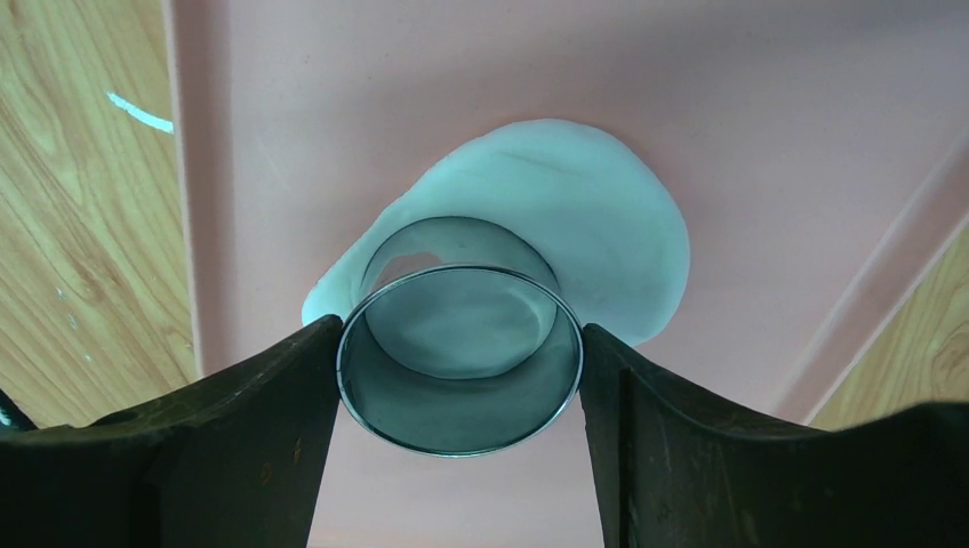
1. In this photo, is the pink tray at <785, 105> on the left or the right side of the gripper? Format: JSON
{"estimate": "right"}
2. From the camera's view, to reach the soft white dough crescent at <546, 177>, which way must the pink tray at <785, 105> travel horizontally? Format: JSON
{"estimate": "left"}
